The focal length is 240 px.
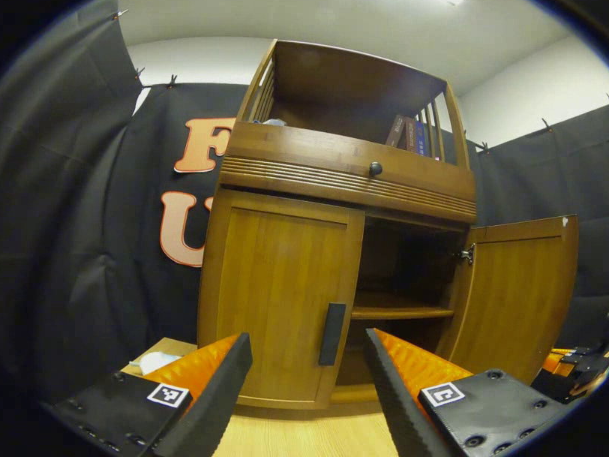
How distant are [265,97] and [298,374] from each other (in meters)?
0.834

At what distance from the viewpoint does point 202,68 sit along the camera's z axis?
58.71 inches

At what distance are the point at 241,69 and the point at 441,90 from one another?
1718 mm

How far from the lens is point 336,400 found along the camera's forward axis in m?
0.443

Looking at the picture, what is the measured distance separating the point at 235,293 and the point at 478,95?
8.965 feet

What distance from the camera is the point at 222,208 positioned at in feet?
1.321

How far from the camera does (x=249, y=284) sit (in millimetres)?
396

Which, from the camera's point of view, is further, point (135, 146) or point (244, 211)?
point (135, 146)

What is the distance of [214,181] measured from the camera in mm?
894

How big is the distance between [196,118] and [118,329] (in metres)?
1.133

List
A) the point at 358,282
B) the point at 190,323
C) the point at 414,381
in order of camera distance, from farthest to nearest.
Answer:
the point at 190,323, the point at 358,282, the point at 414,381

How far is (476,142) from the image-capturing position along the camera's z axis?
1238 millimetres

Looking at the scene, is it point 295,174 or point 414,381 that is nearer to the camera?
point 414,381

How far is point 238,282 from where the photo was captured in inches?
15.51

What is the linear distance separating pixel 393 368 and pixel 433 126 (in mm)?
892

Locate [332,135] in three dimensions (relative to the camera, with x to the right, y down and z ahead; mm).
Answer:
(56, -209, 441)

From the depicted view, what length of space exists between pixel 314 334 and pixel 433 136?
2.494ft

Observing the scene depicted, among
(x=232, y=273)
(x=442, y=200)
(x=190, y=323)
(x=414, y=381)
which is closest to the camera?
(x=414, y=381)

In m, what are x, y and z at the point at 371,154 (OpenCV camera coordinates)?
(0.133, -0.165, 0.443)

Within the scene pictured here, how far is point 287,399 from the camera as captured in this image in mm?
390

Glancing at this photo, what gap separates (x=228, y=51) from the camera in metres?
1.578

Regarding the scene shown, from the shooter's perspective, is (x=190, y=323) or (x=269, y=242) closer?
(x=269, y=242)

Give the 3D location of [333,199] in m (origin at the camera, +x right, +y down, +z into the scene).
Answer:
(0.052, -0.058, 0.424)
